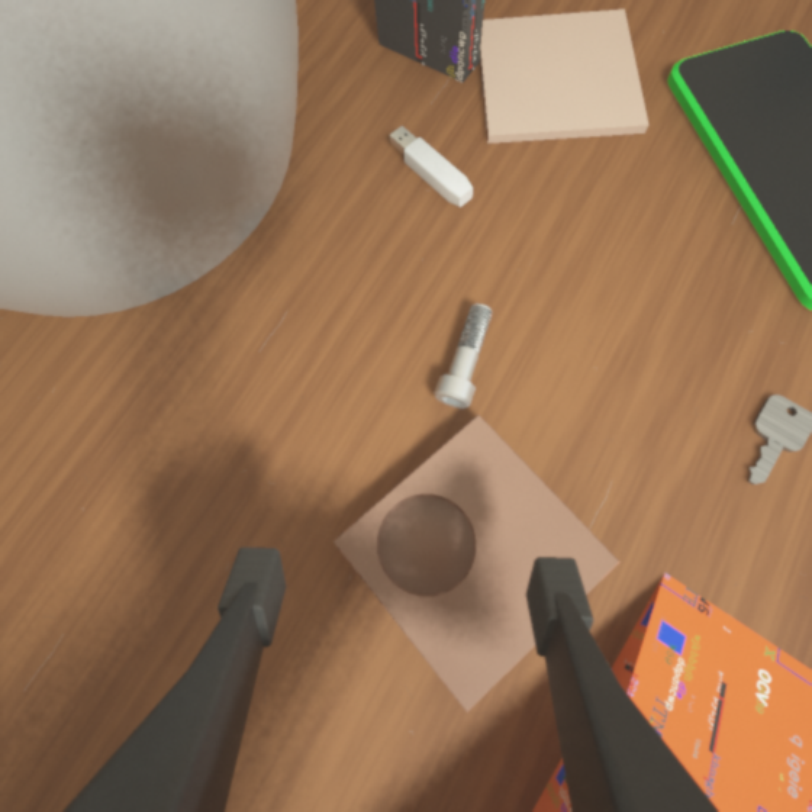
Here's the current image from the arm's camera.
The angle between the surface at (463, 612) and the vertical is 90°.
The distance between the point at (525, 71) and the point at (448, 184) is 8.3 cm.
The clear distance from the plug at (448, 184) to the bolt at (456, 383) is 5.6 cm.
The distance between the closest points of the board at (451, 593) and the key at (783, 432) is 6.4 cm.
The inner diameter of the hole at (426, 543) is 3.7 cm.
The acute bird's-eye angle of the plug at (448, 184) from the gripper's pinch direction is 47°.
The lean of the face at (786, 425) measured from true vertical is 90°.
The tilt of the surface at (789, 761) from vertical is 65°.
